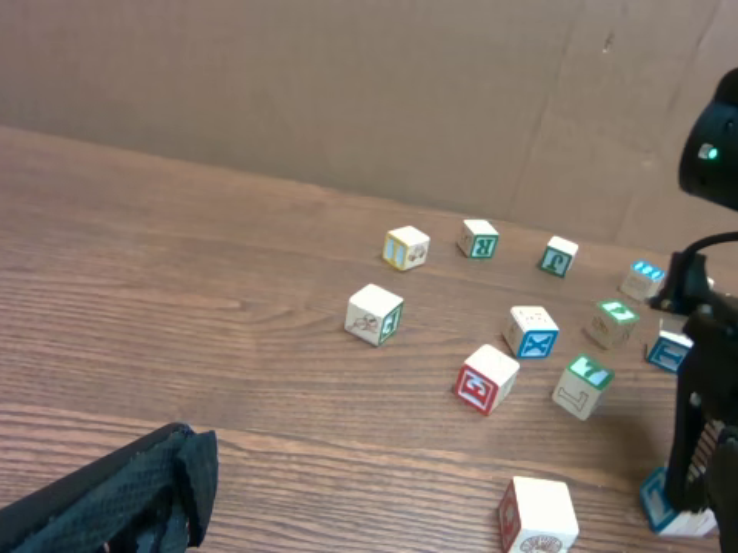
Q1. Starting at the middle of the photo, does the path to the block at (537, 515) head towards or away from the left border?
A1. away from

Q2. On the horizontal interval spanning the centers of the block at (537, 515) and the pale wooden cube at (406, 240), which end, left or right, is the block at (537, 515) at?
A2. right

Q3. Is the sign of range_to(the pale wooden cube at (406, 240)) minus range_to(the block at (537, 515)) negative or positive?
A3. positive

